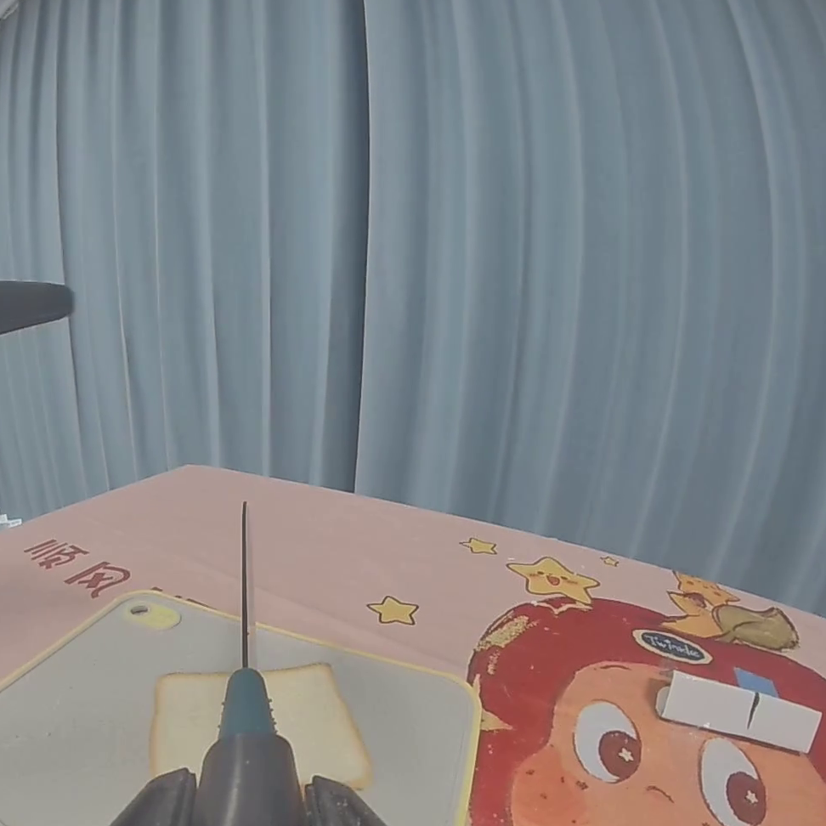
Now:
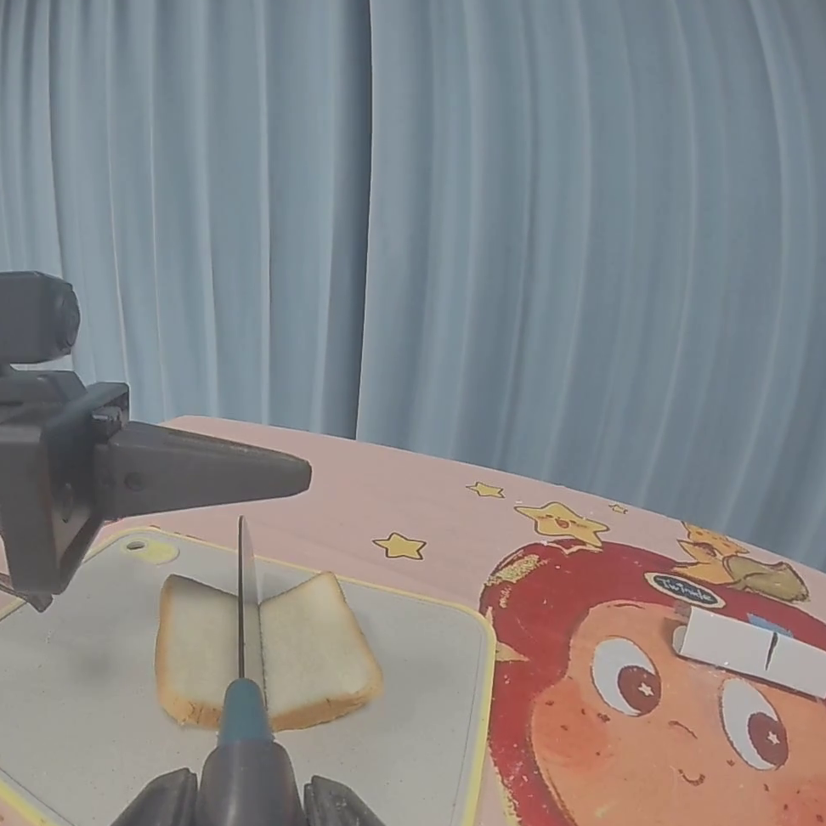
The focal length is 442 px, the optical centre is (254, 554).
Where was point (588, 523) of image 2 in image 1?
[579, 578]
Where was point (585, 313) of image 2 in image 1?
[579, 356]
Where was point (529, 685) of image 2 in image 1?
[512, 754]
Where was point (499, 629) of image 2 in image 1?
[485, 697]
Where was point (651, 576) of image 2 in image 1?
[639, 634]
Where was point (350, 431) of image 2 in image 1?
[349, 484]
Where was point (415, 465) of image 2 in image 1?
[410, 520]
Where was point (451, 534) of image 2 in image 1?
[443, 597]
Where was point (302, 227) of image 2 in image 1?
[302, 274]
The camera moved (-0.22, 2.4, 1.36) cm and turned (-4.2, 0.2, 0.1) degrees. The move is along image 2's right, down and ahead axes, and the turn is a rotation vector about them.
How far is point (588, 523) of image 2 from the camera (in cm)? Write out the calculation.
In image 1: (579, 578)
Lens distortion: too large to triangulate
Depth by eye ≈ 33.2 cm
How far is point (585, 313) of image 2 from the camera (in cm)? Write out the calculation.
In image 1: (579, 356)
Lens distortion: too large to triangulate
Depth by eye ≈ 63.4 cm
